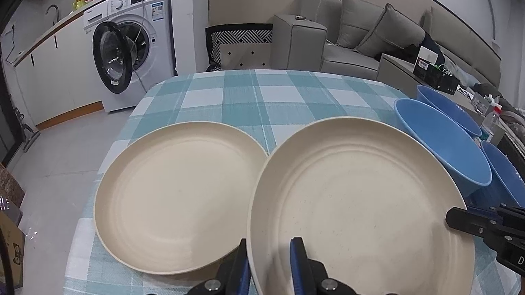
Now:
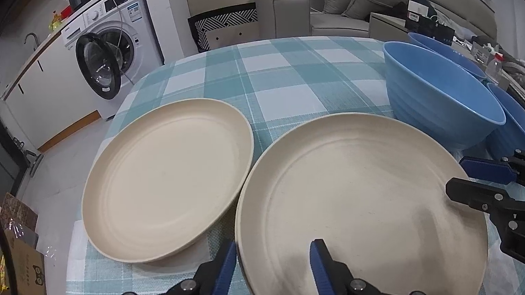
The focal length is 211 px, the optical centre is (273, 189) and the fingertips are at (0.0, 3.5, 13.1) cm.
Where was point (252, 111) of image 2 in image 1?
[268, 144]
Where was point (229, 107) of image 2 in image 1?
[247, 137]
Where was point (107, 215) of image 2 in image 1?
[118, 220]
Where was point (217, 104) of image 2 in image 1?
[236, 132]
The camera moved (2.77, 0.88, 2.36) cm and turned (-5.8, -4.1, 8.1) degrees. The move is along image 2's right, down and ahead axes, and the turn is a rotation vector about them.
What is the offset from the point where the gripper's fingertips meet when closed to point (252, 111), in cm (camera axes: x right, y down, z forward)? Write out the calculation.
Same point in image 1: (268, 144)
Lens distortion: small
With the camera's turn undone = (268, 144) rotated by (5.8, 4.1, -8.1) degrees = (275, 121)
Shift in x = 275 - 252 = 23 px
Pixels from centre = 275 - 273 = 2 px
Depth = (focal length * move right - pixels from centre * move ahead) / shift = (211 * 2.77 - 2 * 2.36) / 23 = (584.47 - 4.72) / 23 = 579.75 / 23 = 25.2 cm
Right of the camera ≈ -2.6 cm
Down from the camera ≈ -9.9 cm
From the fingertips = (right, down, depth) - fingertips = (-2.6, -9.9, 25.2) - (0.0, 3.5, 13.1) = (-2.6, -13.4, 12.1) cm
Is that point where the fingertips would close? no
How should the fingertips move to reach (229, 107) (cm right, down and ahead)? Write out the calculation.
Same point in image 1: (247, 137)
Lens distortion: too large to triangulate
Estimated depth ≈ 20.8 cm
Right of the camera ≈ -4.6 cm
Down from the camera ≈ -8.7 cm
From the fingertips = (right, down, depth) - fingertips = (-4.6, -8.7, 20.8) - (0.0, 3.5, 13.1) = (-4.6, -12.2, 7.7) cm
Is that point where the fingertips would close? no
